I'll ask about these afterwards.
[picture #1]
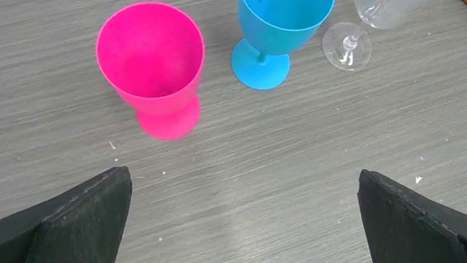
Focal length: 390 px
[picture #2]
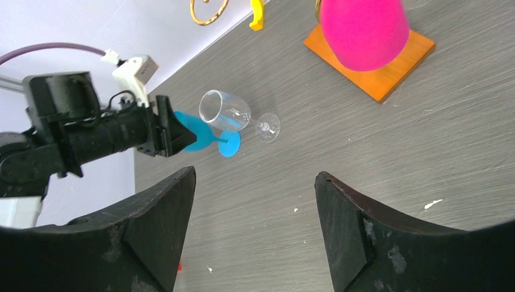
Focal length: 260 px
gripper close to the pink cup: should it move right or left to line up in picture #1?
left
